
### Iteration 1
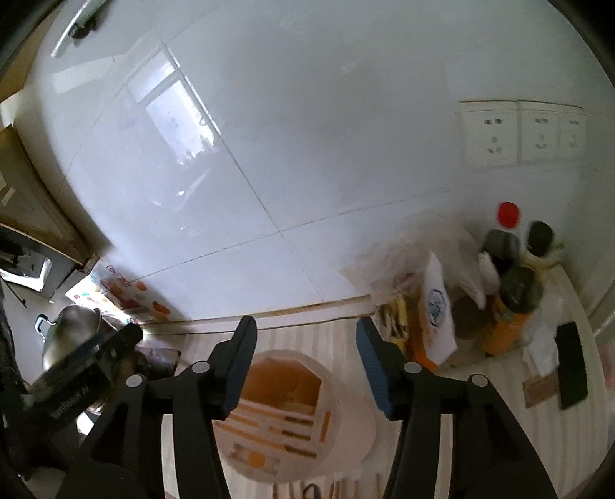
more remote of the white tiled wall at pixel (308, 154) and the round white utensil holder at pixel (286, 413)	The white tiled wall
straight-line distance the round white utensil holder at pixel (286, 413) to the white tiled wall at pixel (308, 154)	27.2cm
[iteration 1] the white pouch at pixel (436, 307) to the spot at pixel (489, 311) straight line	9.0cm
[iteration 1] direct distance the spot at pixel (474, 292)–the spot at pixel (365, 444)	27.7cm

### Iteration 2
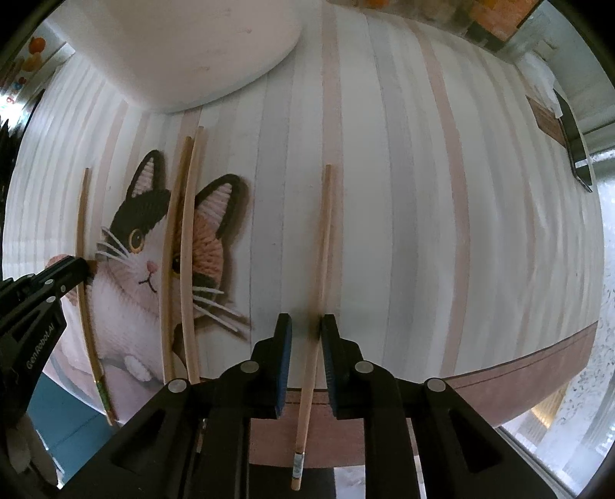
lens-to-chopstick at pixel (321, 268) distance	12.2cm

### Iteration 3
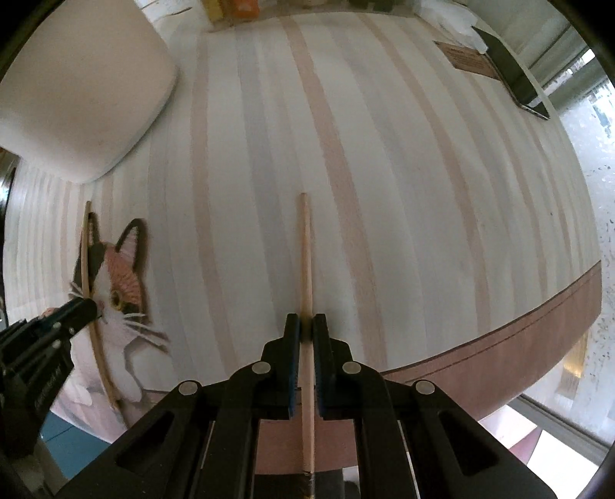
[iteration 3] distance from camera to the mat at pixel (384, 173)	14.2cm
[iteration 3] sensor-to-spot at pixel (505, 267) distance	13.5cm
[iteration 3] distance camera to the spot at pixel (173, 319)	14.6cm
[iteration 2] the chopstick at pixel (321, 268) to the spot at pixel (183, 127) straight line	12.5cm
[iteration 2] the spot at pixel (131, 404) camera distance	12.3cm
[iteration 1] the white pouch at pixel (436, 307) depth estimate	24.0cm
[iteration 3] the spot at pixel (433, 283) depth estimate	13.9cm
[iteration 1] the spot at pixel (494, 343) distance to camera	24.4cm
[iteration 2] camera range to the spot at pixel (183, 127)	12.0cm
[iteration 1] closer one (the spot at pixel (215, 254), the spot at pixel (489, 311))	The spot at pixel (489, 311)
